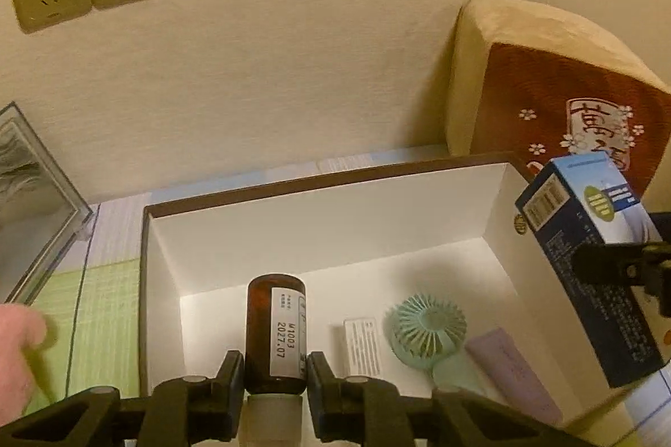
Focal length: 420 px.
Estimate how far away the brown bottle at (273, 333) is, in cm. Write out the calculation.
Actual size ≈ 2.0 cm
Edge pixels: (246, 333), (305, 334)
Size in the image = √((305 - 246)² + (334 - 333)²) = 59 px
Depth = focal length × actual size / size in the image = 420 × 2.0 / 59 = 14.2 cm
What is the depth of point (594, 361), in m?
0.272
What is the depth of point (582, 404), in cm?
28.6
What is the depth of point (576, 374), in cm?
29.7
